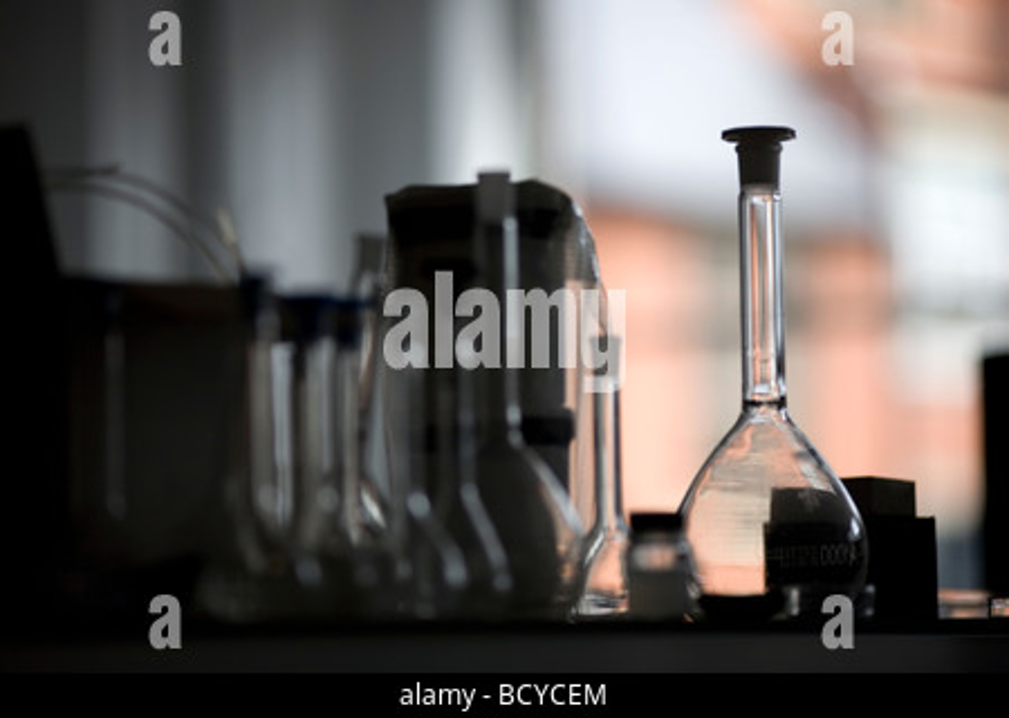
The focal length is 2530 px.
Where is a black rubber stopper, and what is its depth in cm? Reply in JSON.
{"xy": [758, 153], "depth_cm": 149.0}
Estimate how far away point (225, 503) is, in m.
1.252
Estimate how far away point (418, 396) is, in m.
1.348
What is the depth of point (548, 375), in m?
1.401
